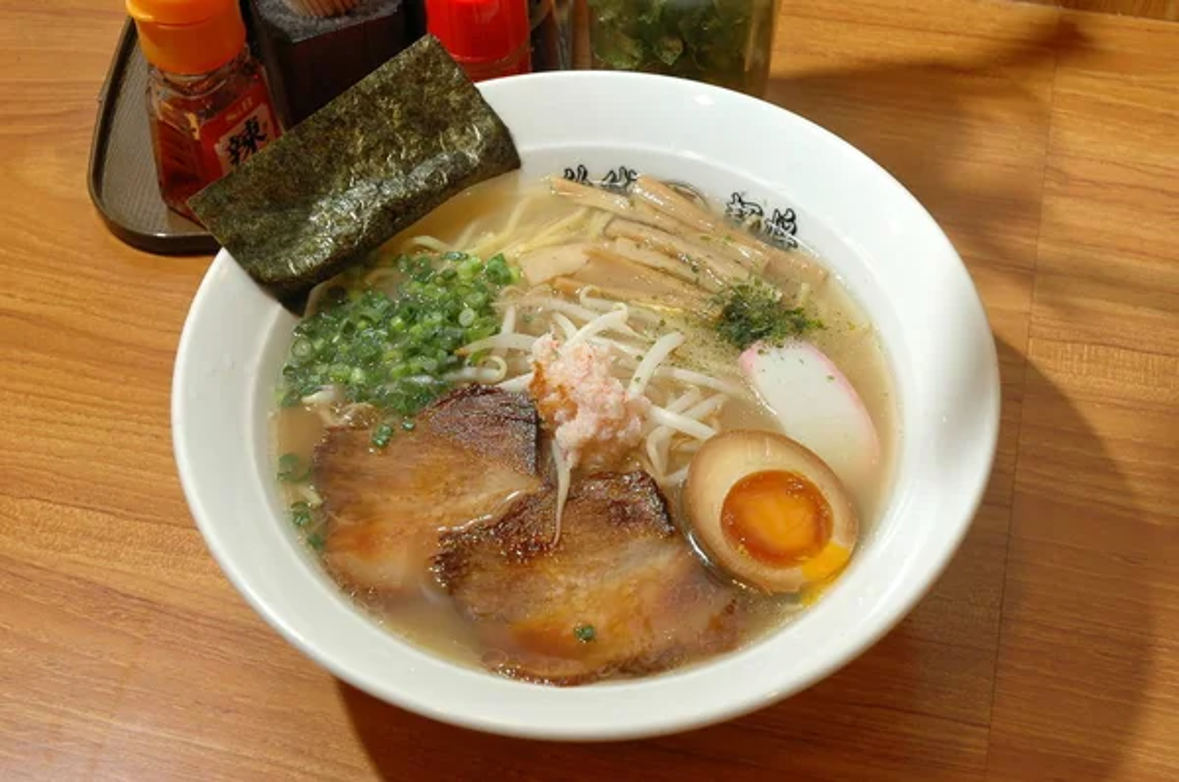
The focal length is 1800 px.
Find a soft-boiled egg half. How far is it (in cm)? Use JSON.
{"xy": [769, 511], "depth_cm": 47.0}
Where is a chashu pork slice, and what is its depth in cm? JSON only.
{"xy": [588, 586], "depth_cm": 46.3}
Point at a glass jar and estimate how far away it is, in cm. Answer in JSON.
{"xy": [207, 126], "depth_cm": 56.0}
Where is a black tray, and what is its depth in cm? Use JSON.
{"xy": [134, 164], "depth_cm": 60.7}
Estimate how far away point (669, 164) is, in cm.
55.2
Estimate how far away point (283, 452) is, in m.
0.49
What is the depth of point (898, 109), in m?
0.63
